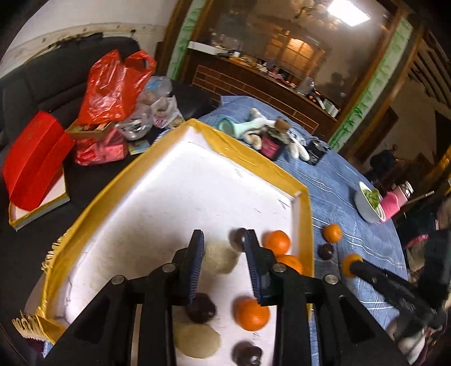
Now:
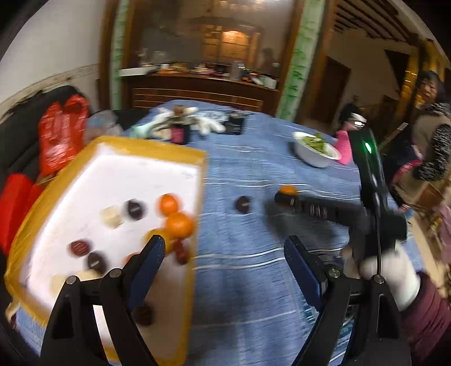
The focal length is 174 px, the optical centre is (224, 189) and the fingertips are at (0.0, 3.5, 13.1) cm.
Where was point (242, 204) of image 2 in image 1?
[328, 251]
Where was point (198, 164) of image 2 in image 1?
[294, 196]
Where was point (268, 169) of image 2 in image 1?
[339, 217]
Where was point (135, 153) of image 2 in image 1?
[229, 156]
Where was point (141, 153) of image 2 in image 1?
[236, 159]
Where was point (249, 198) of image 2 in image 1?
[332, 247]
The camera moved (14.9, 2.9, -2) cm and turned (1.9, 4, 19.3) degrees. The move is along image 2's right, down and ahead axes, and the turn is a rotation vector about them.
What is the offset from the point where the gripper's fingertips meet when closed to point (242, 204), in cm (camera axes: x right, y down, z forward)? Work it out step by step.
Same point in image 1: (328, 251)
Lens distortion: too large to triangulate
Estimated depth ≈ 26.1 cm
Right of the camera = (x − centre x) × depth ÷ focal length = (242 − 224) × 26.1 ÷ 174 = 2.7 cm
Down from the camera = (y − centre y) × depth ÷ focal length = (204 − 189) × 26.1 ÷ 174 = 2.2 cm
From the fingertips = (right, down, depth) − fingertips = (2.7, 2.2, 26.1) − (0.0, 3.5, 13.1) = (2.7, -1.3, 13.0) cm
Would closing now pinch that exact spot? no
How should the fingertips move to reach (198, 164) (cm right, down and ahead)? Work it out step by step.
Same point in image 1: (294, 196)
Lens distortion: small
With the camera's turn undone = (294, 196) rotated by (-1.9, -4, -19.3) degrees = (280, 180)
Parallax in x = 280 − 198 = 82 px
Pixels from centre = 280 − 224 = 56 px
Depth = (focal length × move right − pixels from centre × move ahead) ÷ parallax = (174 × 14.9 − 56 × (-2)) ÷ 82 = (2592.6 − (-112)) ÷ 82 = 2704.6 ÷ 82 = 33.0 cm
Right of the camera = (x − centre x) × depth ÷ focal length = (198 − 224) × 33.0 ÷ 174 = -4.9 cm
Down from the camera = (y − centre y) × depth ÷ focal length = (164 − 189) × 33.0 ÷ 174 = -4.7 cm
From the fingertips = (right, down, depth) − fingertips = (-4.9, -4.7, 33.0) − (0.0, 3.5, 13.1) = (-4.9, -8.2, 19.9) cm
Would closing now pinch that exact spot? no
